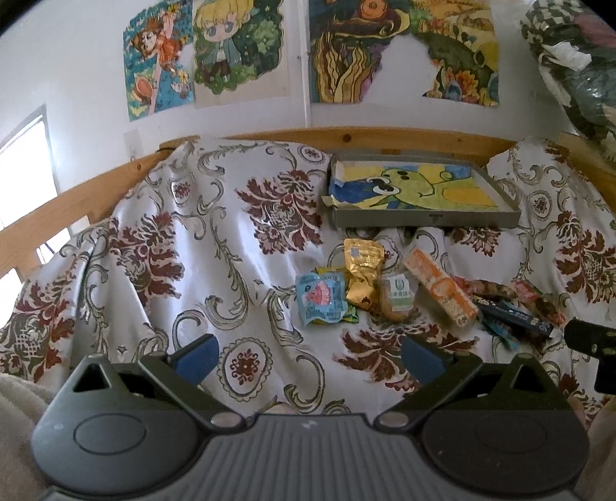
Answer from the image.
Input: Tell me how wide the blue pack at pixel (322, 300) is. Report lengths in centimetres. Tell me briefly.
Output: The real-world width of the blue pack at pixel (322, 300) is close to 6.3 centimetres.
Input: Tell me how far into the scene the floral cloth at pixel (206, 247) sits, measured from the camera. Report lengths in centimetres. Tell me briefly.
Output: Along the camera's viewing axis, the floral cloth at pixel (206, 247) is 40.1 centimetres out.
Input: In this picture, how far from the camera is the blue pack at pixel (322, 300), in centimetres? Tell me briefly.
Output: In this image, the depth of the blue pack at pixel (322, 300) is roughly 35.9 centimetres.
